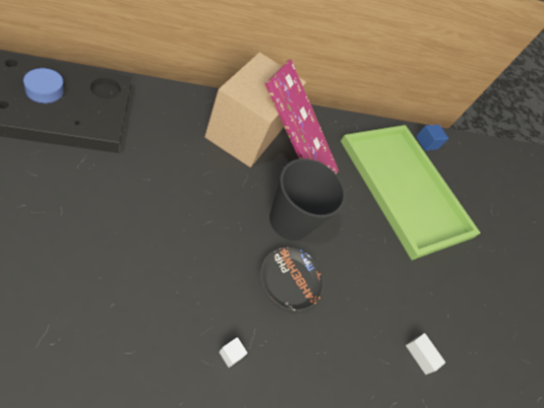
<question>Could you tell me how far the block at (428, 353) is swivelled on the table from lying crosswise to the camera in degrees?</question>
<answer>57°</answer>
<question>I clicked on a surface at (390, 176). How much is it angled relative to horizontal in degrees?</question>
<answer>0°</answer>
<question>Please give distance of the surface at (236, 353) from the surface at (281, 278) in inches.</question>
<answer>4.5 in</answer>
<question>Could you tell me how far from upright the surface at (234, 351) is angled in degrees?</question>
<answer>90°</answer>
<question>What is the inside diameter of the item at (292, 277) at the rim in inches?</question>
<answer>3.1 in</answer>
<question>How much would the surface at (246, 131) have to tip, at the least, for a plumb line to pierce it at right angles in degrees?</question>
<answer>90°</answer>
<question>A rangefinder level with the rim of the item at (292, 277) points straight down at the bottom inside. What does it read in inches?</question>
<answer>0.4 in</answer>
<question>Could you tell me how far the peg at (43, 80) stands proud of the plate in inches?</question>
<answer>0.7 in</answer>
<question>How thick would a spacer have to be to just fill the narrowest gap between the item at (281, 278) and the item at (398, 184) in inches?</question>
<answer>6.0 in</answer>
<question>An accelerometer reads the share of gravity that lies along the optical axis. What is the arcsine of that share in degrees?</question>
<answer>54°</answer>
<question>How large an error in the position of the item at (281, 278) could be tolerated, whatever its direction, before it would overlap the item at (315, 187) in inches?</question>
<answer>0.6 in</answer>
